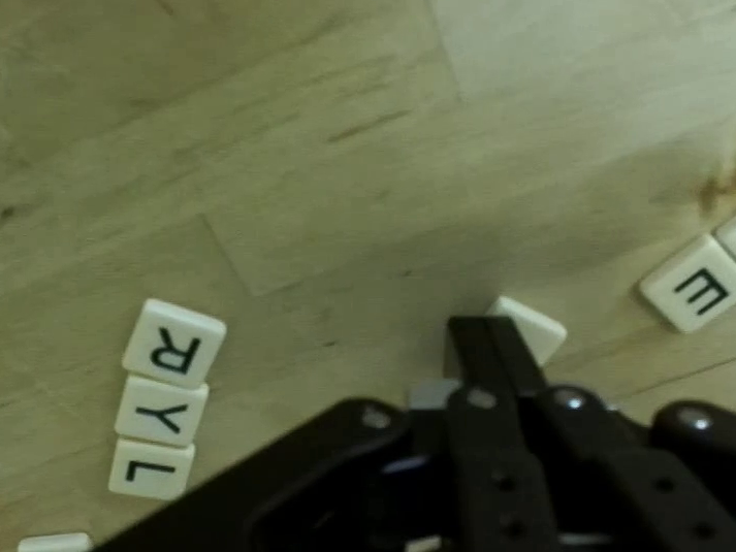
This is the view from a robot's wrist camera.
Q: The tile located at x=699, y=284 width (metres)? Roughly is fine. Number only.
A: 0.02
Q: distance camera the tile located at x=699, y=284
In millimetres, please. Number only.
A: 168
